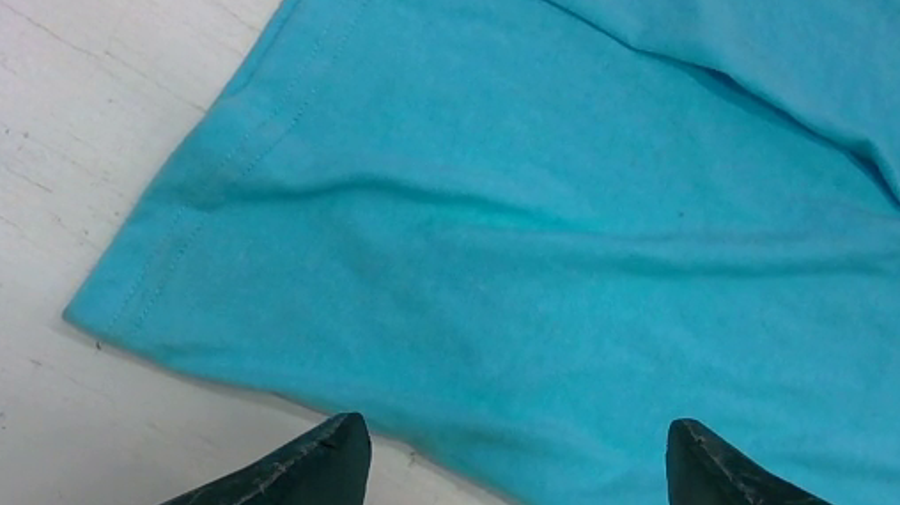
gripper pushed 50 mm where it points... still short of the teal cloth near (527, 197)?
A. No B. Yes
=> B
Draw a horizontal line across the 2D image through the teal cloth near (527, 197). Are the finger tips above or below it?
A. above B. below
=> B
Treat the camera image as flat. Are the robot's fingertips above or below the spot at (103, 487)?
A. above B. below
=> A
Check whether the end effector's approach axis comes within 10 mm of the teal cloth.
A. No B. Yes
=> A
